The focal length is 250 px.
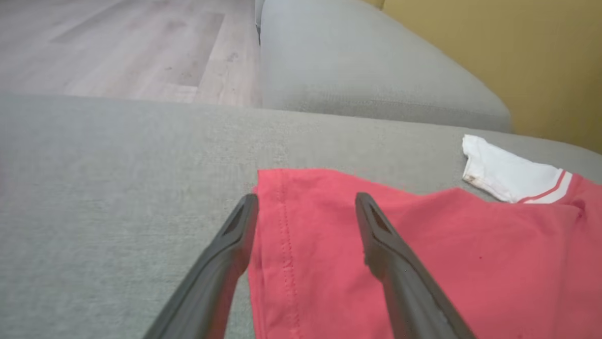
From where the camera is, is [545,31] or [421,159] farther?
[545,31]

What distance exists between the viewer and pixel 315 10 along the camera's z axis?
82.3cm

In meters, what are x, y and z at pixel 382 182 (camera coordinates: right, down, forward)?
(0.072, 0.012, 0.218)

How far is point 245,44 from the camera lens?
149.6 cm

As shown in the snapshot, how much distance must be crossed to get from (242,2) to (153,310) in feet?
8.912

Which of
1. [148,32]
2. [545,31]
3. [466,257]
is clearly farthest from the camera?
[148,32]

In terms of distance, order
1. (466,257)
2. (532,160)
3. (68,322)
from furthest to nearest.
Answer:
(532,160)
(466,257)
(68,322)

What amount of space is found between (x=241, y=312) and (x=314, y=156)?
147 mm

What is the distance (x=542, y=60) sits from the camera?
1.830 ft

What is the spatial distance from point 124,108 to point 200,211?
170 millimetres

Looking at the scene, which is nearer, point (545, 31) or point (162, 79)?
point (545, 31)

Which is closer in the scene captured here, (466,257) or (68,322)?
(68,322)

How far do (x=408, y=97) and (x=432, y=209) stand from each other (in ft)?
1.308

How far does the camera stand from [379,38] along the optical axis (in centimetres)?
67.8

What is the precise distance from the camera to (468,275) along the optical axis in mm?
141

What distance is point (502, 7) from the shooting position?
66.7 cm

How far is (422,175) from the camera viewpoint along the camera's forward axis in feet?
0.781

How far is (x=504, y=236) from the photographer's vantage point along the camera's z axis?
0.151m

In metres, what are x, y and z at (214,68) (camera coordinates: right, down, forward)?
(-0.405, -0.473, 1.193)

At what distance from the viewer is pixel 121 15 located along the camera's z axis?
1.513 meters

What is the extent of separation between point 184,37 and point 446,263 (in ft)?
5.478

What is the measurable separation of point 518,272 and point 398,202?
7.9cm

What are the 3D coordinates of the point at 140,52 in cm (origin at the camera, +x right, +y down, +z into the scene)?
(-76.2, -55.3, 118.9)
